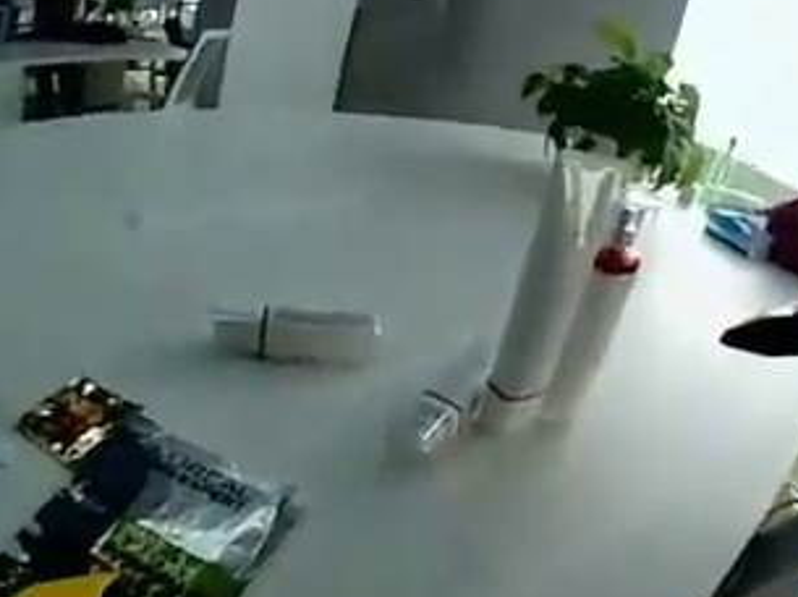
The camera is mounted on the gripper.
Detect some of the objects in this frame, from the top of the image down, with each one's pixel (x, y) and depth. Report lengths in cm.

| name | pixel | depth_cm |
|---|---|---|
| white office chair | [197, 85] | 172.8 |
| green leafy plant | [631, 100] | 97.8 |
| clear plastic bottle | [616, 268] | 33.5 |

